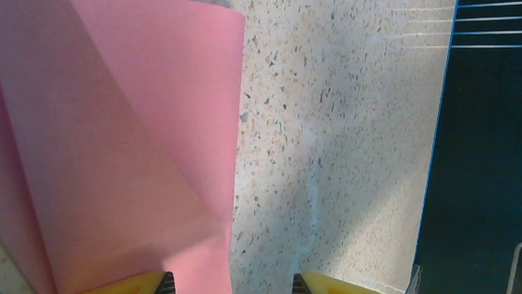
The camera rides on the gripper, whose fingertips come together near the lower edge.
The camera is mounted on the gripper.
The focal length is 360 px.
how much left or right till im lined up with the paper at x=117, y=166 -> 1.0 inches to the left.
